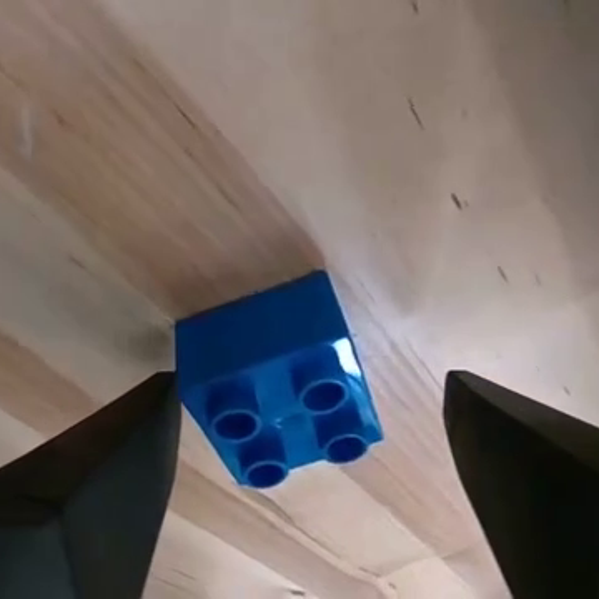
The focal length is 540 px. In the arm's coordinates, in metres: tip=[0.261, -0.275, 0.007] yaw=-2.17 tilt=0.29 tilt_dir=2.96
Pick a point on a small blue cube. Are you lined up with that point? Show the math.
Small blue cube: pixel (280, 381)
Where the gripper would land: (320, 392)
Offset right in the image ~ -0.009 m
Offset up in the image ~ 0.013 m
Image right, in the arm's axes = (cos(yaw), sin(yaw)) = (cos(-2.17), sin(-2.17)) = (-0.564, -0.826)
Image up, in the arm's axes = (-sin(yaw), cos(yaw)) = (0.826, -0.564)
Move = offset right * image right + offset up * image up = -0.009 * (-0.564, -0.826) + 0.013 * (0.826, -0.564) = (0.016, 0.000) m
Target = tip + move = (0.261, -0.275) + (0.016, 0.000) = (0.277, -0.275) m
Distance to move = sqrt(0.016**2 + 0.000**2) = 0.016 m
Lined up (within 0.02 m)? 0.016 < 0.02, so yes
